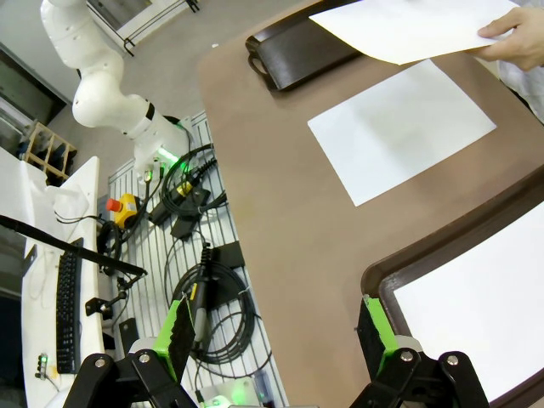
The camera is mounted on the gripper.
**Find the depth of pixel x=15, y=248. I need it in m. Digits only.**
1.224

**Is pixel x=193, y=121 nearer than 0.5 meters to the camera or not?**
No.

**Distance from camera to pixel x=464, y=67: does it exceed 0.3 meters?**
Yes.

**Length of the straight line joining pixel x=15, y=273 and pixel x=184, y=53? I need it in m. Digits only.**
2.588

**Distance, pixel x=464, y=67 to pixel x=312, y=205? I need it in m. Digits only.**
0.427

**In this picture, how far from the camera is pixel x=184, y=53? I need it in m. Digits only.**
2.792

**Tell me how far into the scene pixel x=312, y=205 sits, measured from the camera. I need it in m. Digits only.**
0.515

